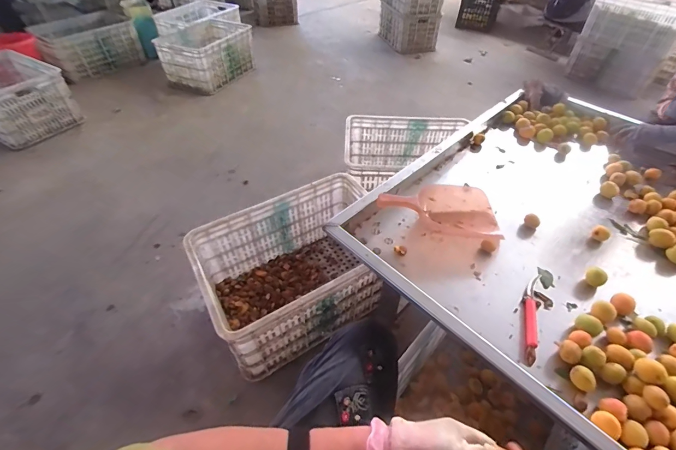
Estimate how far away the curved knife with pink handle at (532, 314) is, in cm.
64.5
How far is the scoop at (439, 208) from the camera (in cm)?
83.7
